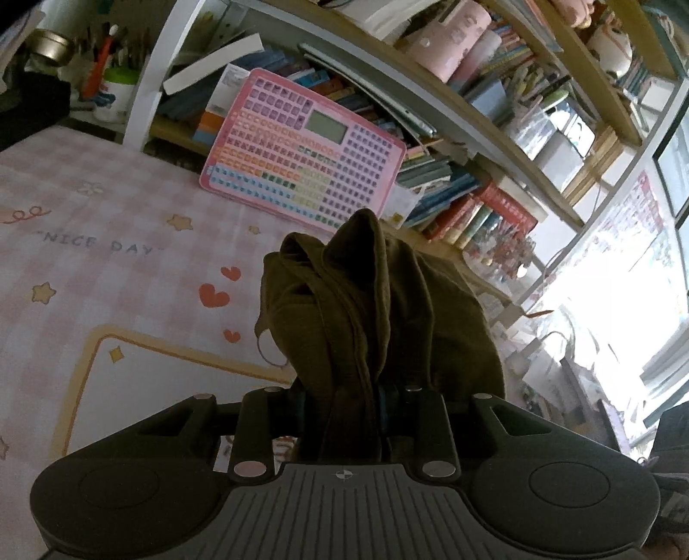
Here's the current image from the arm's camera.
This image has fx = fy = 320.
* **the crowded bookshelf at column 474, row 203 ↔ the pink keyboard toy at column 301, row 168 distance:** 0.395 m
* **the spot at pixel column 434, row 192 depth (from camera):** 0.637 m
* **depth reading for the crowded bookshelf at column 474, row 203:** 0.654 m
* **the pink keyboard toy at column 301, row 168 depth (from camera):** 0.485 m
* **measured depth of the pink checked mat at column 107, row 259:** 0.256 m
